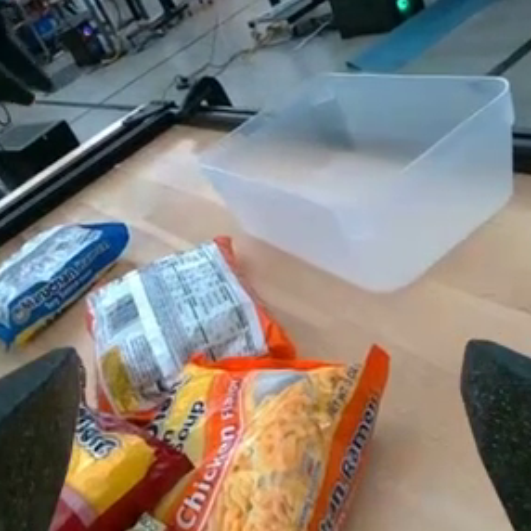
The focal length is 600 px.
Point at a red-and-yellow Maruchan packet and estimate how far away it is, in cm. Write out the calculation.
Position in the image: (179, 309)
Opposite edges: (98, 363), (253, 296)
Span in pixels = sqrt((253 - 98)^2 + (363 - 296)^2) = 169 px
Physical span: about 9.5 cm
Distance from the camera = focal length * physical span / span in pixels = 600 * 9.5 / 169 = 33.7 cm
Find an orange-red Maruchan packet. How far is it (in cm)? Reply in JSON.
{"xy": [270, 418], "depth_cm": 23.8}
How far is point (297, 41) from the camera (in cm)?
416.1
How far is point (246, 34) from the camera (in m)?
4.792
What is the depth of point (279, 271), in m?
0.403
